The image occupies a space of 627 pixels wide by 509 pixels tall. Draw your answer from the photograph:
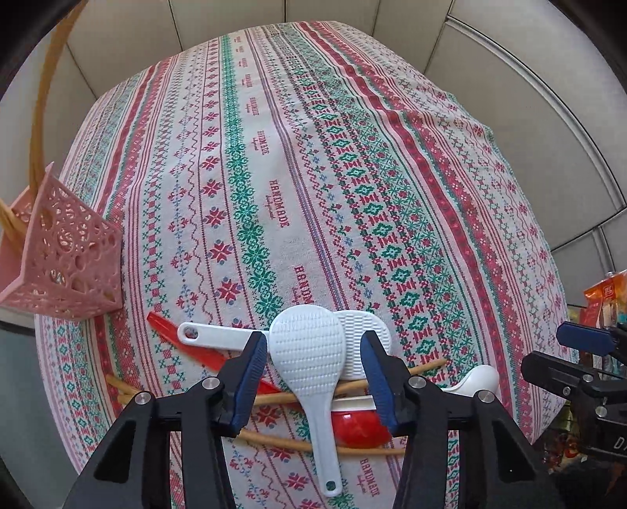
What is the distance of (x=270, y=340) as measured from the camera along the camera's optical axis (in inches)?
5.48

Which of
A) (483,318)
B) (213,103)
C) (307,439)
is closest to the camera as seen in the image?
(307,439)

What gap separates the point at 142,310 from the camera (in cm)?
14.7

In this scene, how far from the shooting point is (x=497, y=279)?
17.2 cm

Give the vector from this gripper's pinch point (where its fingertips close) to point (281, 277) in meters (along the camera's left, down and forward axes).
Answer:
(0.022, -0.033, 0.030)

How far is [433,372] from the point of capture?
5.89 inches

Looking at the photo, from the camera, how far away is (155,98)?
0.221 meters

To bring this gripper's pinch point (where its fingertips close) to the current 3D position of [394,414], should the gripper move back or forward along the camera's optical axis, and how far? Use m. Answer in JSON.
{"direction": "back", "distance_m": 0.065}

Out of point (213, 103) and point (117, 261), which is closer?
point (117, 261)

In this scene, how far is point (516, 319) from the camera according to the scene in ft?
0.533

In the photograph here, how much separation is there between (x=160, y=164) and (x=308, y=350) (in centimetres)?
22.2

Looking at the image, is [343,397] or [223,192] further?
[223,192]

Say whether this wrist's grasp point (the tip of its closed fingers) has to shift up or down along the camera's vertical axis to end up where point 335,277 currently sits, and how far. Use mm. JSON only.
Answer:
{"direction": "up", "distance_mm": 33}

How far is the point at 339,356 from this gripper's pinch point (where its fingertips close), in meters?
0.024

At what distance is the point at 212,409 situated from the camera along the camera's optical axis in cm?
6.6

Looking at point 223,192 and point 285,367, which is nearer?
point 285,367

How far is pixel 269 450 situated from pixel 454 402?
12.6 centimetres

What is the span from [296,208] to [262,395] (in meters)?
0.132

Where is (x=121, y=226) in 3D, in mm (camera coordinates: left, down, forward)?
(174, -44, 163)

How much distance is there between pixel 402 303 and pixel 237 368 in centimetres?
12.0

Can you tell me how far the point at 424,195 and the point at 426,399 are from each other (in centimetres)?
17.2

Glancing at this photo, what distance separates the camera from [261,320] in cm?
15.2

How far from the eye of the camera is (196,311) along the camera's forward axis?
151mm

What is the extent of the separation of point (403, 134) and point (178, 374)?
0.288 metres

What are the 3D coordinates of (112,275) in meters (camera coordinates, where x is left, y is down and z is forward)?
(0.158, 0.000, 0.139)

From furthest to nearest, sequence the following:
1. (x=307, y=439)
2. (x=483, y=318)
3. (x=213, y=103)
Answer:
1. (x=213, y=103)
2. (x=483, y=318)
3. (x=307, y=439)

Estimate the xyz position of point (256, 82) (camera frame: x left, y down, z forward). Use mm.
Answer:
(74, -244, 227)
